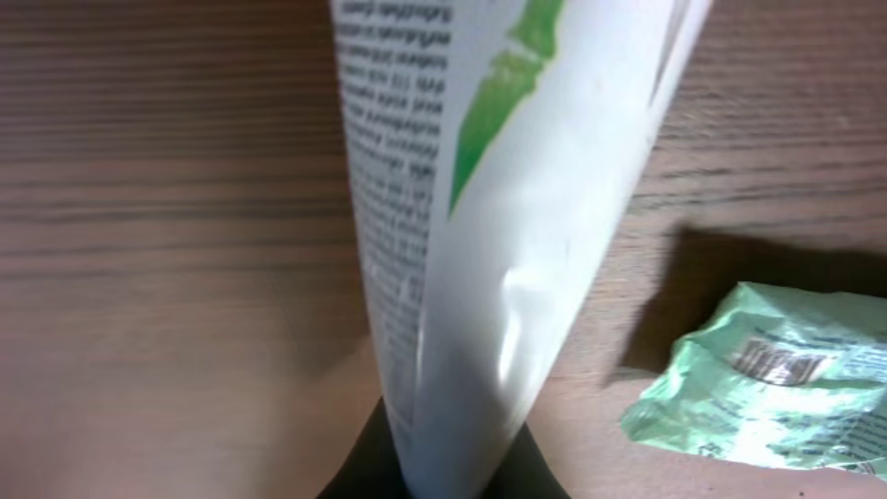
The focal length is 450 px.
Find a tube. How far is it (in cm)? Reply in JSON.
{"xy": [506, 92], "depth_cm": 4.9}
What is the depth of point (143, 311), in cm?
14.0
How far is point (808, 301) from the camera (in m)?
0.13
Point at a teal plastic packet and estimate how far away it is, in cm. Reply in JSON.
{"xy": [765, 397], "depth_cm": 14.0}
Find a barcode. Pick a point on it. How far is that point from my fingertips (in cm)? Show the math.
Where the fingertips would meet: at (438, 413), depth ≈ 9.5 cm
Barcode: at (786, 368), depth ≈ 13.4 cm
Ahead = object depth - fingertip depth = 13.4 - 9.5 = 3.9 cm
Right of the fingertips ≈ 10.5 cm
Down from the fingertips ≈ 0.1 cm
Total distance = √(ahead² + right² + down²) = √(3.9² + 10.5² + 0.1²) = 11.2 cm
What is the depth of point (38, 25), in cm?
8.8
